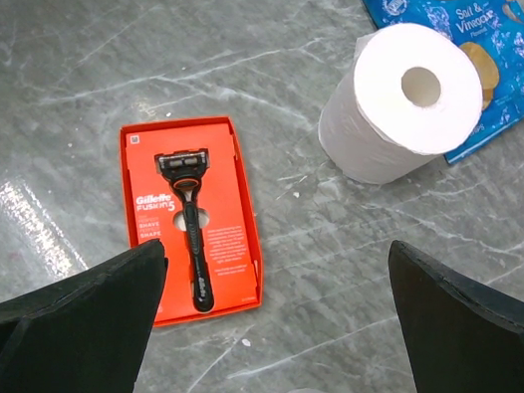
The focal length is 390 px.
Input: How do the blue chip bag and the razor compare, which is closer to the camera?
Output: The razor
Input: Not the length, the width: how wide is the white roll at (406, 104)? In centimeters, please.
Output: 14.6 cm
